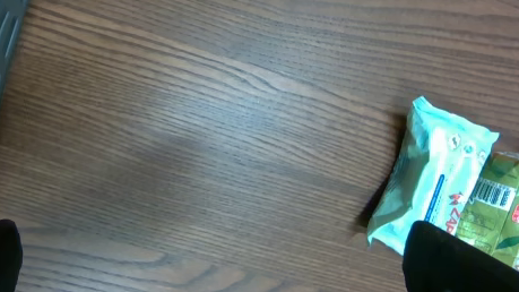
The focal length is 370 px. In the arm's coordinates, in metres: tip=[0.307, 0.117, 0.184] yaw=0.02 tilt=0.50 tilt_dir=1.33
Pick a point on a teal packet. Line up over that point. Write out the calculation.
Teal packet: pixel (447, 144)
Spot straight below the gripper: (170, 161)
Gap right in the image ≈ 0.213 m
Gap up in the image ≈ 0.015 m
Image right, in the arm's axes = (cos(yaw), sin(yaw)) = (cos(0.02), sin(0.02)) = (1.000, 0.020)
Image up, in the arm's axes = (-sin(yaw), cos(yaw)) = (-0.020, 1.000)
Move = gap right × image right + gap up × image up = 0.213 × (1.000, 0.020) + 0.015 × (-0.020, 1.000) = (0.213, 0.019) m
Goal = tip + move = (0.307, 0.117) + (0.213, 0.019) = (0.520, 0.136) m
Length of the move = √(0.213² + 0.019²) = 0.214 m
Lined up before moving (within 0.02 m)? 0.214 ≥ 0.02, so no
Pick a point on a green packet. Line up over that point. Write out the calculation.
Green packet: pixel (512, 224)
Spot straight below the gripper: (170, 161)
Gap right in the image ≈ 0.273 m
Gap up in the image ≈ -0.049 m
Image right, in the arm's axes = (cos(yaw), sin(yaw)) = (cos(0.02), sin(0.02)) = (1.000, 0.020)
Image up, in the arm's axes = (-sin(yaw), cos(yaw)) = (-0.020, 1.000)
Move = gap right × image right + gap up × image up = 0.273 × (1.000, 0.020) + (-0.049) × (-0.020, 1.000) = (0.274, -0.044) m
Goal = tip + move = (0.307, 0.117) + (0.274, -0.044) = (0.581, 0.073) m
Length of the move = √(0.274² + (-0.044)²) = 0.278 m
Lined up before moving (within 0.02 m)? 0.278 ≥ 0.02, so no
